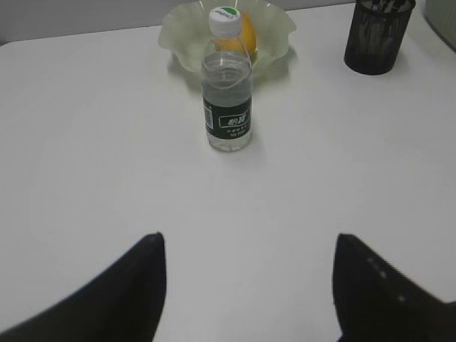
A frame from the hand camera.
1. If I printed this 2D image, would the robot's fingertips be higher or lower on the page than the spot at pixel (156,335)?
In the 2D image, the robot's fingertips appear higher than the spot at pixel (156,335).
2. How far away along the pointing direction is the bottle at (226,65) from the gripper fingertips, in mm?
Close to 299 millimetres.
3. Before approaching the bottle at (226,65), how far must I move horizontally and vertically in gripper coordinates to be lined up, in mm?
Go 19 millimetres to the left and 27 millimetres up.
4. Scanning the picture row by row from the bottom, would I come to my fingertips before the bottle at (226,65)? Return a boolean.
True.
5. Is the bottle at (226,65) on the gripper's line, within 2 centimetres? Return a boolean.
false
